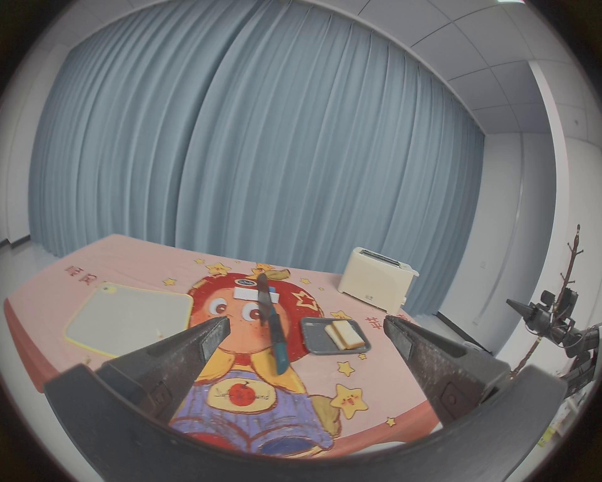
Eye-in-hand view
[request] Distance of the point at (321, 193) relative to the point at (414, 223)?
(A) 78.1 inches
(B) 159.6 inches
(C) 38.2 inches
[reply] C
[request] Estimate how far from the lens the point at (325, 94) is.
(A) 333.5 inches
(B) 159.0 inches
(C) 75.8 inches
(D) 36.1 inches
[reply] D
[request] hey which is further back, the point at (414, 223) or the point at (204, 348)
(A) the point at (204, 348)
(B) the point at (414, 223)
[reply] B
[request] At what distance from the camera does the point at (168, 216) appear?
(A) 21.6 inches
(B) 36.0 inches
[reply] B
